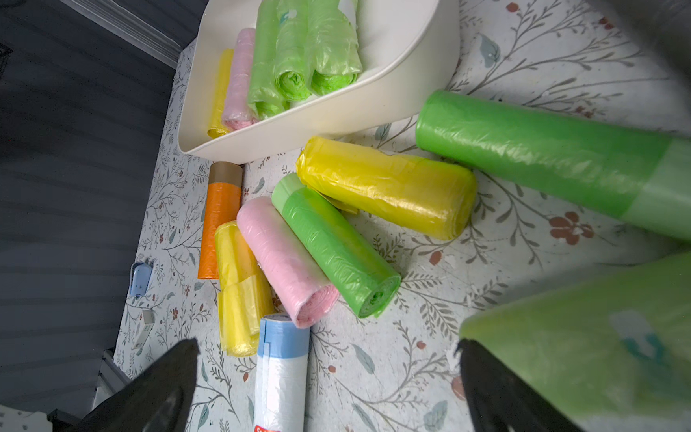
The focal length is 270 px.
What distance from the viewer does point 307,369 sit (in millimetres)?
250

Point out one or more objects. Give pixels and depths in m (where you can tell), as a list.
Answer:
- loose pink roll (287,259): 0.236 m
- bright green roll (337,250): 0.211 m
- floral mat (373,381): 0.221 m
- fat yellow roll (386,185): 0.193 m
- orange roll (219,226)
- white-and-blue roll (281,373): 0.230 m

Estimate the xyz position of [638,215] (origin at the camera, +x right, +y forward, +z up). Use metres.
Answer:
(0.137, 0.133, 0.001)

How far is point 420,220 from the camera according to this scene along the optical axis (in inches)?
7.09

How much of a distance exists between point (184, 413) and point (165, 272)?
478 mm

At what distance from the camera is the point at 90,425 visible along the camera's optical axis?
0.06 metres

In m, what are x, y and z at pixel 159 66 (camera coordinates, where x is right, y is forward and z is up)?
(-0.510, 0.681, 0.381)

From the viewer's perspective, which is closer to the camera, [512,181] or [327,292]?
[512,181]

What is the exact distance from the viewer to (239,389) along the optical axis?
0.31 m

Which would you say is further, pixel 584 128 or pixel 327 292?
pixel 327 292

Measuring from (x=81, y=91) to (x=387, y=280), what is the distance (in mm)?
779

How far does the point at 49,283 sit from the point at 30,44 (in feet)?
1.50

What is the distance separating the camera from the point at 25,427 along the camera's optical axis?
293 mm

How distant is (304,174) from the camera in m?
0.24

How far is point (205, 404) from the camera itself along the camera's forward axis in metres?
0.34

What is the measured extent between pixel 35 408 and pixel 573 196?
0.89 m

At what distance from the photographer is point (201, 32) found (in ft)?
1.25

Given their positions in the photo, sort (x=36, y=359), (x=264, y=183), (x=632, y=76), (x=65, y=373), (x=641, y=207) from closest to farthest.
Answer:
(x=641, y=207), (x=632, y=76), (x=264, y=183), (x=36, y=359), (x=65, y=373)
